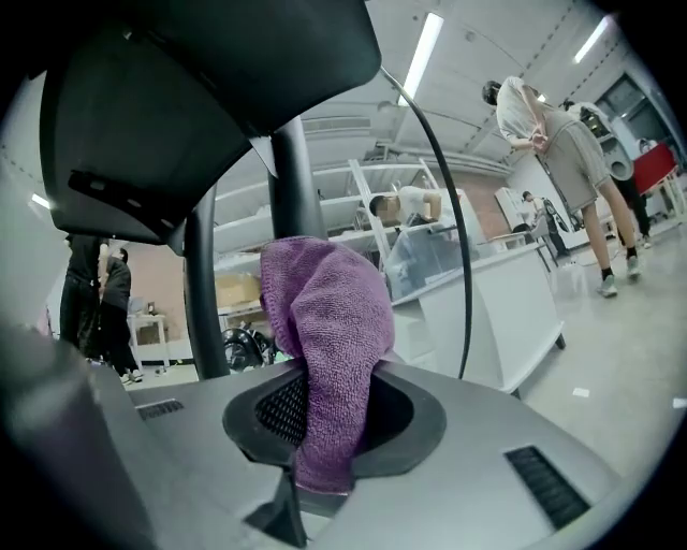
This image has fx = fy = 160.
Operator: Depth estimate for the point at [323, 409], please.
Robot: 73 mm
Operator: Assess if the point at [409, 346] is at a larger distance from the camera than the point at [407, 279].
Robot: no
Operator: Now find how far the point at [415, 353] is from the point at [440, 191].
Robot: 1977 mm
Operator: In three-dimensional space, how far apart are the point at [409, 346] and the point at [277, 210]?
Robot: 874 mm
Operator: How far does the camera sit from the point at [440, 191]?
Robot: 1725 mm
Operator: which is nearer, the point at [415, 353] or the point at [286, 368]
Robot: the point at [286, 368]
